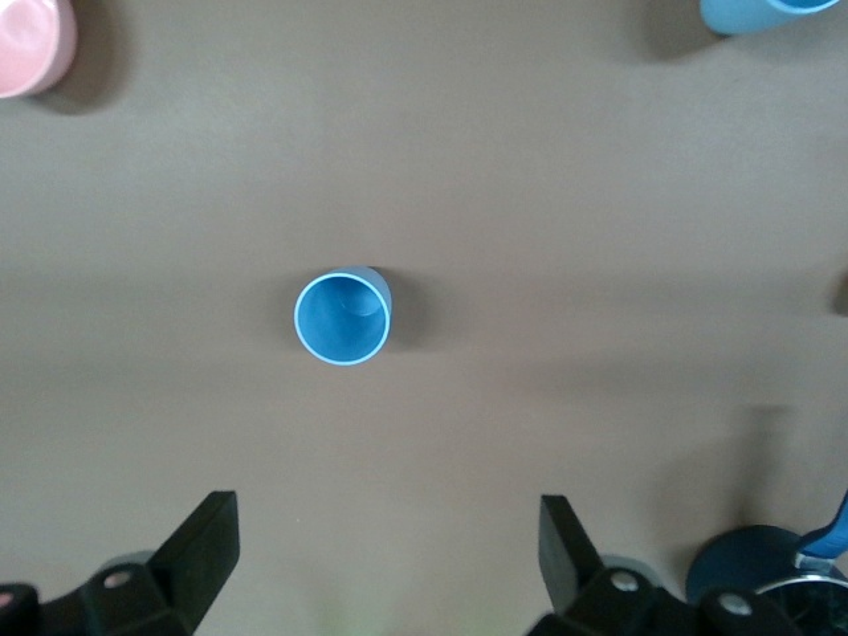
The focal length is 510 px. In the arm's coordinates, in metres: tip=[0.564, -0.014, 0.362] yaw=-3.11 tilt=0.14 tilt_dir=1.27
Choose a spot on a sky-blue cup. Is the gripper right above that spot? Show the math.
Sky-blue cup: at (342, 310)
Spot straight below the gripper: (428, 291)
Gap right in the picture ≈ -0.087 m
Gap up in the picture ≈ -0.017 m
Picture right, in the arm's axes = (cos(yaw), sin(yaw)) = (cos(-3.11), sin(-3.11)) = (-1.000, -0.032)
Picture up, in the arm's axes = (-sin(yaw), cos(yaw)) = (0.032, -1.000)
Move = gap right · picture right + gap up · picture up = -0.087 · (-1.000, -0.032) + (-0.017) · (0.032, -1.000) = (0.086, 0.020) m
New position = tip + move = (0.564, -0.014) + (0.086, 0.020) = (0.650, 0.006) m
Distance to move = √(0.086² + 0.020²) = 0.088 m
Lined up (within 0.02 m)? 0.088 ≥ 0.02, so no
